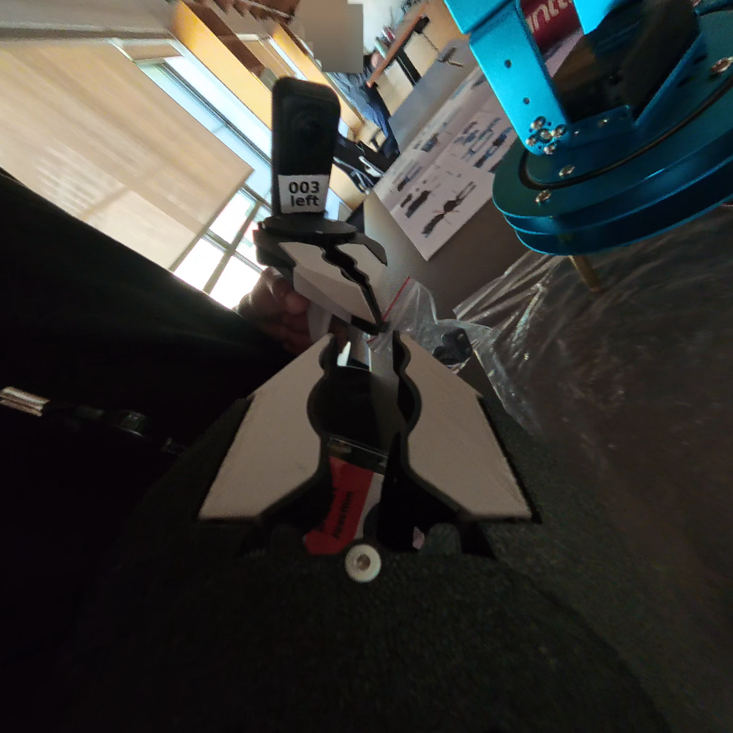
1. Measured from the camera, is the spot at pixel 407,668 farther than the spot at pixel 137,23? (yes/no)
No.
2. Tell me: the spot at pixel 635,635 or the spot at pixel 318,530, which is nearer the camera?
spot at pixel 635,635
3. How far apart, point to point, are the spot at pixel 137,23 and the spot at pixel 635,635? Use inches. Leave out the unit.
198.0
4. In terms of distance from the camera, does the spot at pixel 344,386 exceed the spot at pixel 46,101? (yes/no)
No.
5. the depth at the spot at pixel 133,133? Use inches. Leave out the unit.
89.0
6. Roughly how far is the spot at pixel 133,133 from the spot at pixel 344,386 in the actual scene? Use inches. Leave out the unit.
122.7
